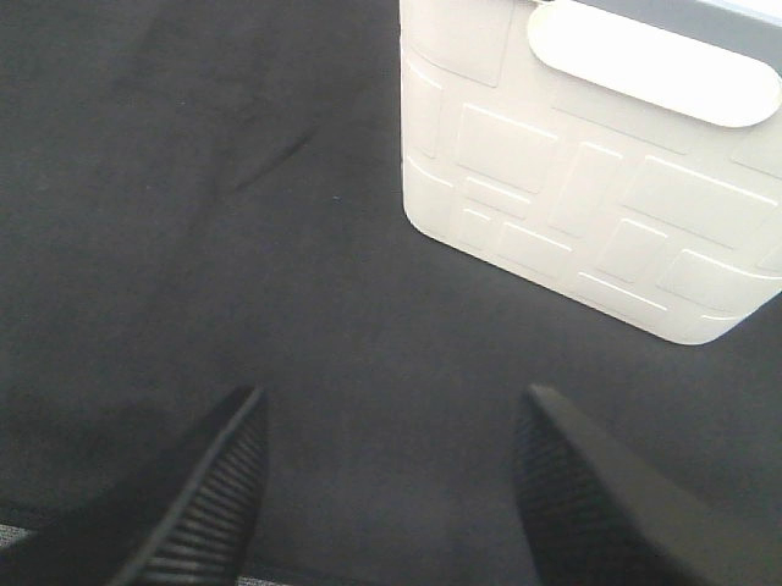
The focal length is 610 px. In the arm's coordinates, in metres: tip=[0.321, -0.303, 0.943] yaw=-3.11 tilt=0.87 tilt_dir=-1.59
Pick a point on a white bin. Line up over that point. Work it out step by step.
White bin: at (587, 183)
Spot straight below the gripper: (353, 540)
Offset right in the image ~ 0.101 m
Offset up in the image ~ 0.141 m
Image right, in the arm's axes = (cos(yaw), sin(yaw)) = (cos(-3.11), sin(-3.11)) = (-1.000, -0.032)
Image up, in the arm's axes = (-sin(yaw), cos(yaw)) = (0.032, -1.000)
Move = offset right * image right + offset up * image up = 0.101 * (-1.000, -0.032) + 0.141 * (0.032, -1.000) = (-0.096, -0.144) m
Goal = tip + move = (0.321, -0.303) + (-0.096, -0.144) = (0.225, -0.447) m
Distance to move = sqrt((-0.096)**2 + (-0.144)**2) = 0.173 m
Lined up to begin with (within 0.02 m)? 0.173 >= 0.02, so no
